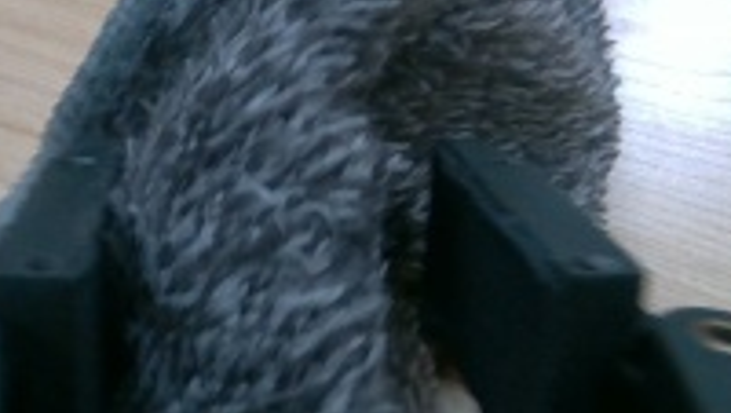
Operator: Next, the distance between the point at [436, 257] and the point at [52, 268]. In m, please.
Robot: 0.046
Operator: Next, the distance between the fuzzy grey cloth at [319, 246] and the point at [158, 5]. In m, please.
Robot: 0.034
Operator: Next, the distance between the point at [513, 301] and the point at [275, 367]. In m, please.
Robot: 0.023
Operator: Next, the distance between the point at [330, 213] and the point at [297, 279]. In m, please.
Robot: 0.008
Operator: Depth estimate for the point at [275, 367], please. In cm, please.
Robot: 7.6
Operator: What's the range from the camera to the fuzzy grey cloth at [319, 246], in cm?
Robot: 7.9
